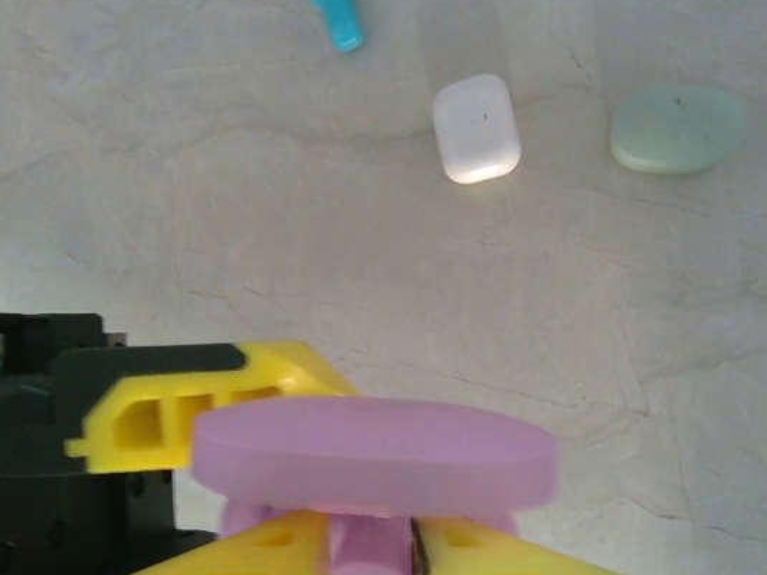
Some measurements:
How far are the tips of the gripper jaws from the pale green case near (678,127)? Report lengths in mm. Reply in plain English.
The distance from the fingertips to the pale green case near (678,127) is 278 millimeters.

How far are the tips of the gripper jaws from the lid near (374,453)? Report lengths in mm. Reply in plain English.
The distance from the fingertips to the lid near (374,453) is 25 millimeters.

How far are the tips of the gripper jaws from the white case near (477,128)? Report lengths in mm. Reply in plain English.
The distance from the fingertips to the white case near (477,128) is 272 millimeters.

